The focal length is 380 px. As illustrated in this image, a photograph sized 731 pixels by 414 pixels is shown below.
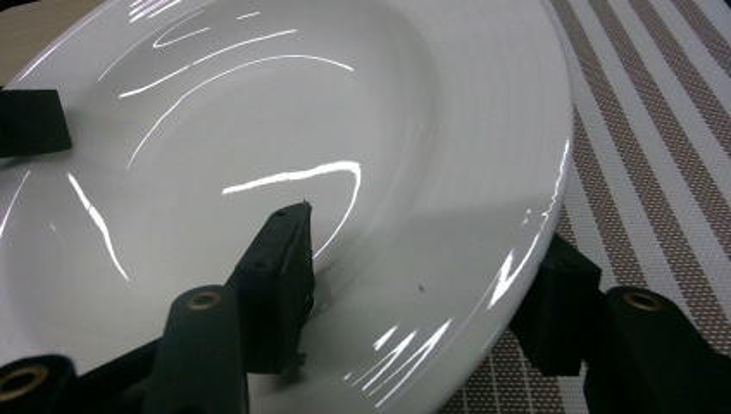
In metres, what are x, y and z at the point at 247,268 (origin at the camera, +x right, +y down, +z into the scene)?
(-0.021, 0.011, 0.067)

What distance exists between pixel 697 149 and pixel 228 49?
0.237 meters

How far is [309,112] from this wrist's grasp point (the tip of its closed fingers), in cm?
5.8

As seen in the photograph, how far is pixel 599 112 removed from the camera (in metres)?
0.215

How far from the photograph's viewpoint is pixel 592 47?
0.243m

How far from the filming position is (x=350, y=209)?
104 mm

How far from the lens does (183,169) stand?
0.153 meters

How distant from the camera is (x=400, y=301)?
71 mm

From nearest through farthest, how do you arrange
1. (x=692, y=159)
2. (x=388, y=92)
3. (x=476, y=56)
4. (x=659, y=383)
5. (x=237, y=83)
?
(x=659, y=383) < (x=476, y=56) < (x=388, y=92) < (x=237, y=83) < (x=692, y=159)

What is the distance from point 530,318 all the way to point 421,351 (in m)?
0.024

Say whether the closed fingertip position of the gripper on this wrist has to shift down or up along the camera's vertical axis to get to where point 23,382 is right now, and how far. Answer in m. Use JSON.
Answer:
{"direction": "down", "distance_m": 0.019}

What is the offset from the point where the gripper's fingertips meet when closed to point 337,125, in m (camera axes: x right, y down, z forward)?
(-0.018, -0.035, 0.018)

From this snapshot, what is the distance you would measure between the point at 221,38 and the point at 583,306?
17.2cm

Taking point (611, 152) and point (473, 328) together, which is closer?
point (473, 328)

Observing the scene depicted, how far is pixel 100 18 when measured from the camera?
6.55 inches

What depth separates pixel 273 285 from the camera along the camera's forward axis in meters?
0.065

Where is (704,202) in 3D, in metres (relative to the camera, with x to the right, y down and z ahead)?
(0.160, -0.002, 0.176)

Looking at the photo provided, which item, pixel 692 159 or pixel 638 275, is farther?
pixel 692 159

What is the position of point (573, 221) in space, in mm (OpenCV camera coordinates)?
(103, 7, 185)

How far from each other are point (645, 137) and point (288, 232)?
0.212 metres

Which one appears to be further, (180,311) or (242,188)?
(242,188)

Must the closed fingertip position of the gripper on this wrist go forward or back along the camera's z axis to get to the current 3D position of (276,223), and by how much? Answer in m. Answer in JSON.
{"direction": "back", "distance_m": 0.031}

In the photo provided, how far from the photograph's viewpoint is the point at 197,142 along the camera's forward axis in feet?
0.521

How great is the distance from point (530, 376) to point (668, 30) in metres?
0.235

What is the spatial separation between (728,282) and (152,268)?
0.748ft

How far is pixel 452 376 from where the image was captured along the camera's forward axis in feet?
0.206

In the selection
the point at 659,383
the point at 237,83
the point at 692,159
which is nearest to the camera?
the point at 659,383
